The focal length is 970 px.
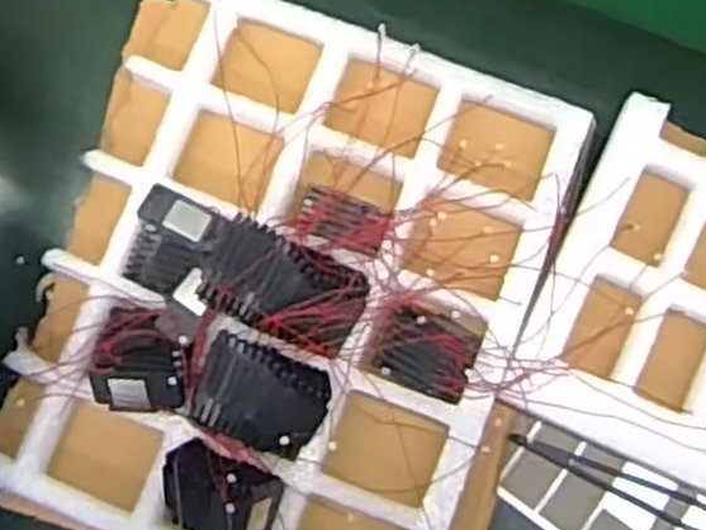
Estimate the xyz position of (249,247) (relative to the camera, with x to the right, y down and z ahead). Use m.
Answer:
(-0.044, -0.007, 0.419)

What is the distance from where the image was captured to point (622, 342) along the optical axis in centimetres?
43.4

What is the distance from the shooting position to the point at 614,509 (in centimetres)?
43.2

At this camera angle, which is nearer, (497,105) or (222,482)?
(222,482)

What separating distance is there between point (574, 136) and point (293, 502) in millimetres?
204

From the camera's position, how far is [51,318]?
0.462m

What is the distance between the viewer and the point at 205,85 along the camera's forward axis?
46.0 cm

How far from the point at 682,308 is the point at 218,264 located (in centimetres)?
20.4

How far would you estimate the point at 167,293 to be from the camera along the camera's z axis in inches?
16.92

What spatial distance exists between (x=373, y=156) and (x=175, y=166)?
0.099 metres

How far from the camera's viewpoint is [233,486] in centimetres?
39.9

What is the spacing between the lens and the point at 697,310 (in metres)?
0.423

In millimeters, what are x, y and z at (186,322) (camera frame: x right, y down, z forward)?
(-72, 25, 424)

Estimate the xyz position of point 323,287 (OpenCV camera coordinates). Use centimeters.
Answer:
(-1.2, 1.0, 41.9)

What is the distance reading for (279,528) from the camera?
41.5 centimetres

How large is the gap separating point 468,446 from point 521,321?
59mm

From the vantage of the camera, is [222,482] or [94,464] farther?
[94,464]

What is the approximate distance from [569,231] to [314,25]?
0.153 metres

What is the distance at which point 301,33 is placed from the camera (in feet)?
1.510

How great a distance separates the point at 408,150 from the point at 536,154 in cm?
6.1
